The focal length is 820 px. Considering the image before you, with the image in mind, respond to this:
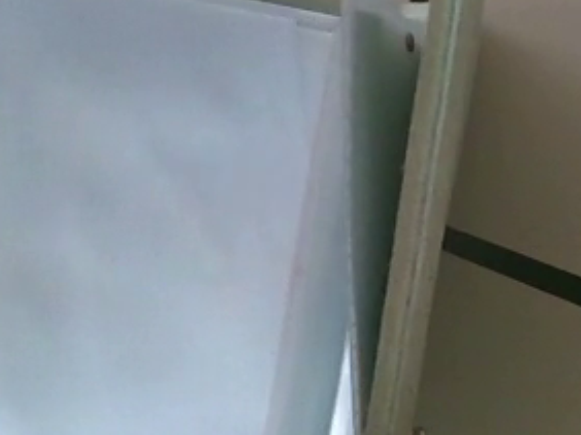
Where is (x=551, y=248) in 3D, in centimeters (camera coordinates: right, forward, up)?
(3.7, 11.4, -0.4)

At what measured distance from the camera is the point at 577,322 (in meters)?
0.111

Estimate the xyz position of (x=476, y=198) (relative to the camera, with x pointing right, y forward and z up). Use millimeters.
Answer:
(29, 123, 3)

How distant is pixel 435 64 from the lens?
0.069 m

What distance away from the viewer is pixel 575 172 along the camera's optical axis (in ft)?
0.362

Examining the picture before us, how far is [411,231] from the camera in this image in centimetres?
7.0

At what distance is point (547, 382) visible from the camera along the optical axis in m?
0.115

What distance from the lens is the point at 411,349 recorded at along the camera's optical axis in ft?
0.232

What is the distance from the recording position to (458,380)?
4.99 inches

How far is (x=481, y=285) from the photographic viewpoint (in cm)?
12.3

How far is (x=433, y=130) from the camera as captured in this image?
0.225 feet
